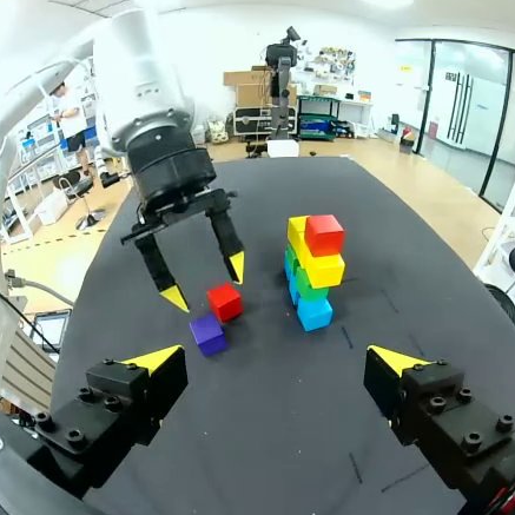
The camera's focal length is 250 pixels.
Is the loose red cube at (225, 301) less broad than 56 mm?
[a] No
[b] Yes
b

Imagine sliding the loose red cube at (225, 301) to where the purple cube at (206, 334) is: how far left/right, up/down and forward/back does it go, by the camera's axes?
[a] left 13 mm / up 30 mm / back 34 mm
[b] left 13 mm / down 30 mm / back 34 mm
b

